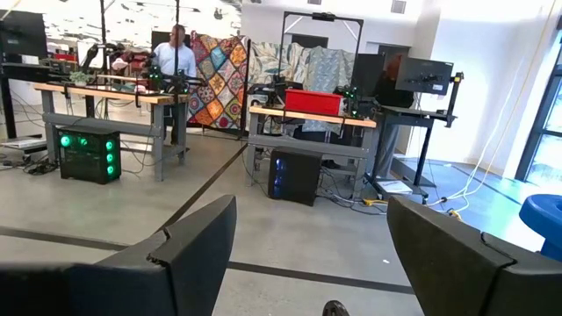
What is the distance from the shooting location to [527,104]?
163.89 inches

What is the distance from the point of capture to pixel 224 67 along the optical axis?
4.810 meters

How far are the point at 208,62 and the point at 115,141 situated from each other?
2758 mm

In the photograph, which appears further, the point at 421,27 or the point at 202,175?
the point at 421,27

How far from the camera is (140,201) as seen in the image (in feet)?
7.541

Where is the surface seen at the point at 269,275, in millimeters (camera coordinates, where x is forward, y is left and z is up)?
(1671, 86, -675)

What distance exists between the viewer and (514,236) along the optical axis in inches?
100.12

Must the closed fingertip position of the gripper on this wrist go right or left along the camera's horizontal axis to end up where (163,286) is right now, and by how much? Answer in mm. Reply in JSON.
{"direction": "left", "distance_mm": 34}

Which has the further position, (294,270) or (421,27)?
(421,27)

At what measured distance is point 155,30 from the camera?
3.988 metres

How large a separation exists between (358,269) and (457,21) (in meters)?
4.485

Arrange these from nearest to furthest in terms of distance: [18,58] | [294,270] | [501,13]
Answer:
[294,270] → [18,58] → [501,13]

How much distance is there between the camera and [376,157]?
121.04 inches

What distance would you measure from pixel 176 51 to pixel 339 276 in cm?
275.1

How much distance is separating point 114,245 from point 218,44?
12.831 feet

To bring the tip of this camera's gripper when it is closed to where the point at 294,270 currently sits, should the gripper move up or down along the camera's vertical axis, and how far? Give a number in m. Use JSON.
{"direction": "down", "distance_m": 0.655}

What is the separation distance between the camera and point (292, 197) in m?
2.700

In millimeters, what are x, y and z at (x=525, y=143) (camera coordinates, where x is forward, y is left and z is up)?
(4329, -3734, 268)

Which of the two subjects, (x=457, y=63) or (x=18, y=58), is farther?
(x=457, y=63)

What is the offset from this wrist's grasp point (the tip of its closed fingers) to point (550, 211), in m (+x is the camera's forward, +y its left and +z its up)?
(0.083, -0.172, -0.015)

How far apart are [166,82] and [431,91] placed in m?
2.696

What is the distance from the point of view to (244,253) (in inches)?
72.94

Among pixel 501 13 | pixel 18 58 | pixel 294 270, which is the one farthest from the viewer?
pixel 501 13

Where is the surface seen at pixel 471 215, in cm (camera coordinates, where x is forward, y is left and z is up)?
(289.8, -194.2, -56.3)

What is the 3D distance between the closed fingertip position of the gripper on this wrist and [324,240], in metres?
2.130

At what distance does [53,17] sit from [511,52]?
6.309m

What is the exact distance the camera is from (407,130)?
16.664ft
